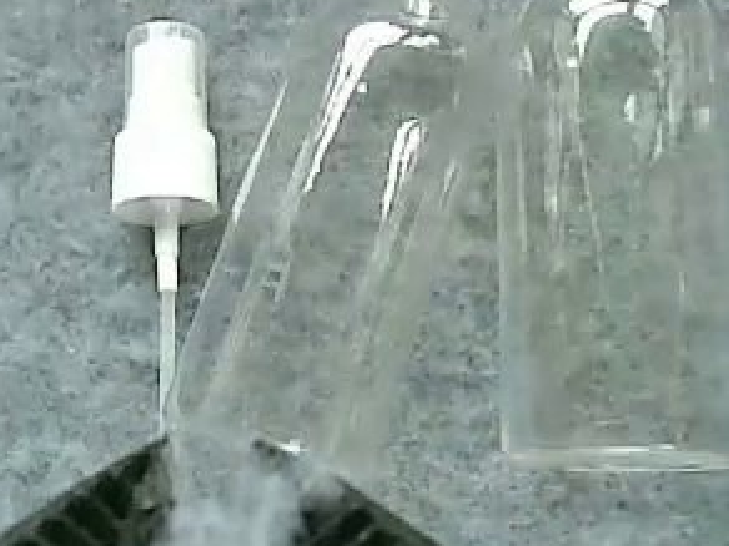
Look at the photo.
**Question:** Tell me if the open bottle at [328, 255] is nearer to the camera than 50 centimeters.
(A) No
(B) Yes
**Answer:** (B) Yes

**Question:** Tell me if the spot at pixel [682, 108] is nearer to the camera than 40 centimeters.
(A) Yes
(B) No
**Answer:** (A) Yes

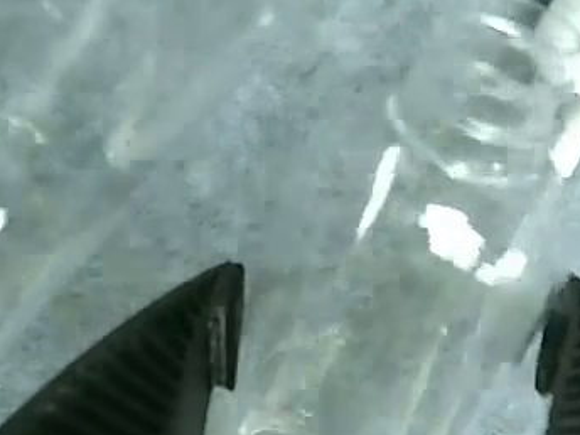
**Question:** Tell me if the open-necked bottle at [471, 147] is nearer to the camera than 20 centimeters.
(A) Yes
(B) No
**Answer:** (A) Yes

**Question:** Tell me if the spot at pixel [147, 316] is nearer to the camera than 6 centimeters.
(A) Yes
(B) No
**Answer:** (B) No

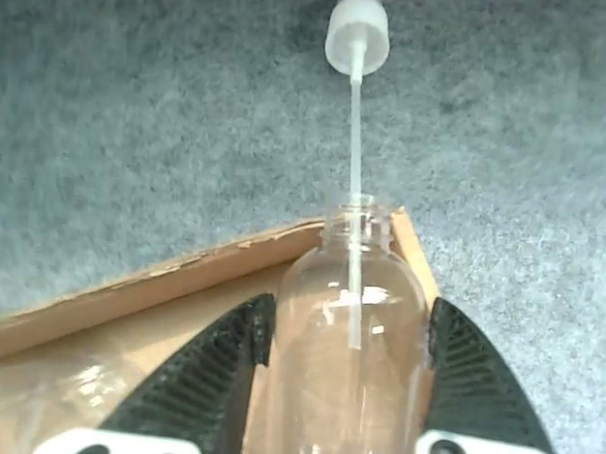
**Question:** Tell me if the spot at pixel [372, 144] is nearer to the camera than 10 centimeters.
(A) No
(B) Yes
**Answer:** (A) No

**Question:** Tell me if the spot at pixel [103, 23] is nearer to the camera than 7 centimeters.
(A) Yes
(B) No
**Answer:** (B) No

